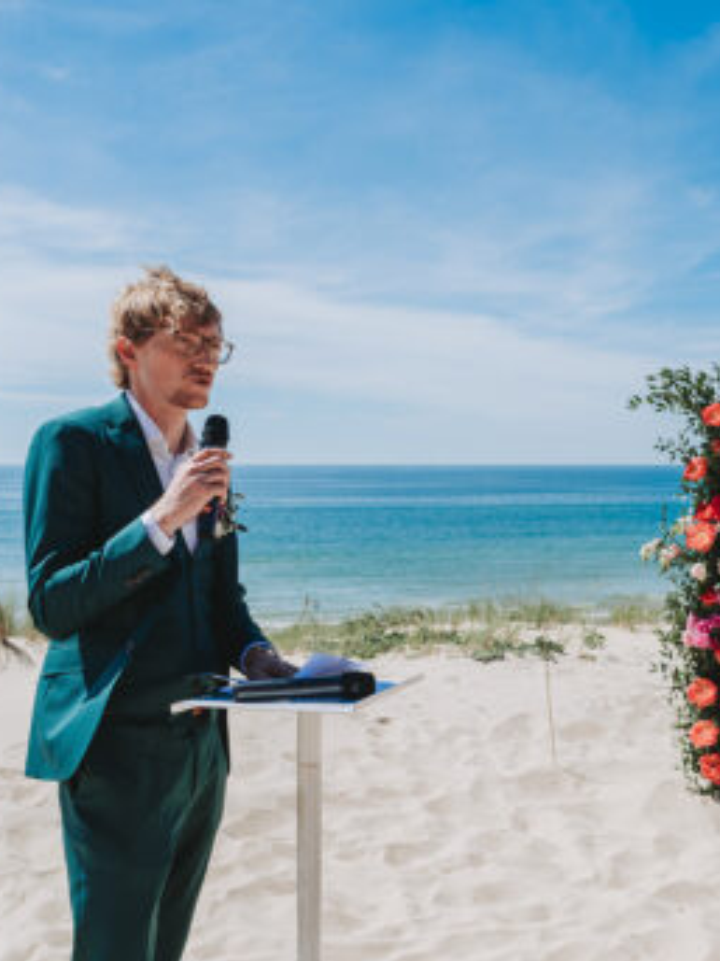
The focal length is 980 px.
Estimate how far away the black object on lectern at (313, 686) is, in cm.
194.0
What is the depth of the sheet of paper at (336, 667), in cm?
200.6
